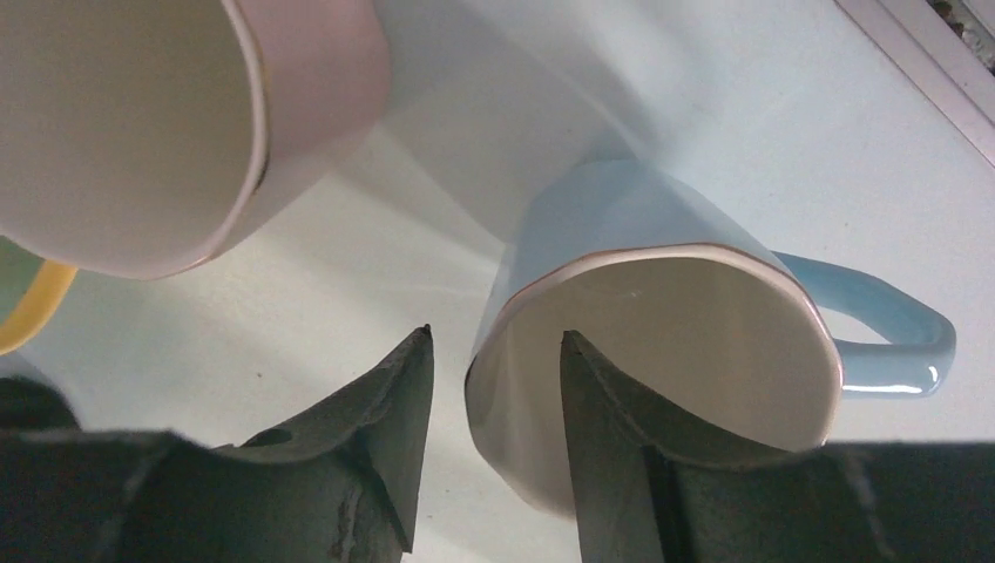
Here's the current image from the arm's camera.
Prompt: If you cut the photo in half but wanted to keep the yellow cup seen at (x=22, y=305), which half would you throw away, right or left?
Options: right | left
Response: right

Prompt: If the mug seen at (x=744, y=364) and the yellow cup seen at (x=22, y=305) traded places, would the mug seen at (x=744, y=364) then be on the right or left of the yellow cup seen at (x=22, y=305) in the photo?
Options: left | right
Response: left

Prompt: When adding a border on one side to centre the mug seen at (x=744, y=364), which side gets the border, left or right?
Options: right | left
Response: right

